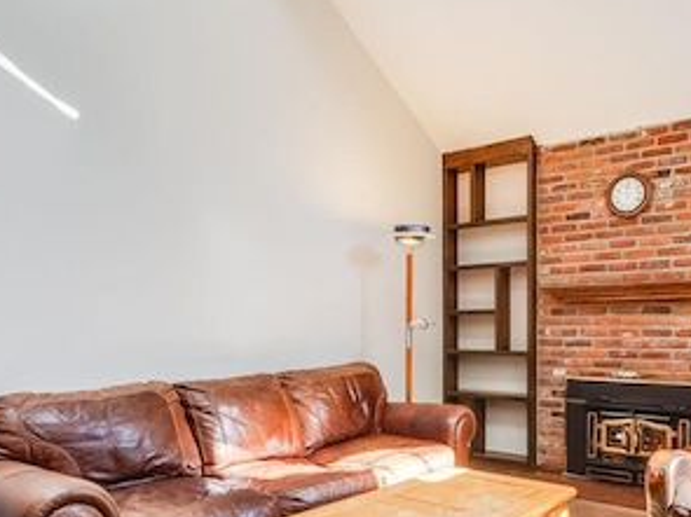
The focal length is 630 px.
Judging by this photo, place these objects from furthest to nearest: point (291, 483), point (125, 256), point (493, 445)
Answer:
point (493, 445) > point (125, 256) > point (291, 483)

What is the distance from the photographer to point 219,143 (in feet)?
11.9

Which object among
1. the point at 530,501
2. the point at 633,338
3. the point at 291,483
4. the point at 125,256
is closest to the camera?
the point at 530,501

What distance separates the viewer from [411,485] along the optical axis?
8.13 ft

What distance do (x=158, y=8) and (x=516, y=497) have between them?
9.45ft

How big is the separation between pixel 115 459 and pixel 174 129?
64.9 inches

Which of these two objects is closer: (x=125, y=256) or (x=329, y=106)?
(x=125, y=256)

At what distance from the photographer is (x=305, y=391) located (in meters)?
3.48

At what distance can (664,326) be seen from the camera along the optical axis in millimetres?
3766

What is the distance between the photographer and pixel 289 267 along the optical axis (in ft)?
12.8

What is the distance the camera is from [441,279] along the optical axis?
16.1 ft

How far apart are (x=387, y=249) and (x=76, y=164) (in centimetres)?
207

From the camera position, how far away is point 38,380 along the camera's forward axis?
2.93 meters

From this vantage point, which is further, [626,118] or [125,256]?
[626,118]

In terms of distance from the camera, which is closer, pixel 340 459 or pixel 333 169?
pixel 340 459

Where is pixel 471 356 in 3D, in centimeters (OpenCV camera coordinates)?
(102, 78, 482)

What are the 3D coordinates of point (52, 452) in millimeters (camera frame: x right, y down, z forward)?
(-1078, 754, 2557)

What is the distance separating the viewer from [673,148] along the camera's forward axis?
3.85 metres

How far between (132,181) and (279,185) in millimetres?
877

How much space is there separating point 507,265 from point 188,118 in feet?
7.74

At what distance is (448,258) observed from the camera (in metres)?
4.97

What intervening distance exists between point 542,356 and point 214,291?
232 centimetres

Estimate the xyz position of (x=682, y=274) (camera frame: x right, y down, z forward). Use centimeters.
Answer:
(215, 10, 371)
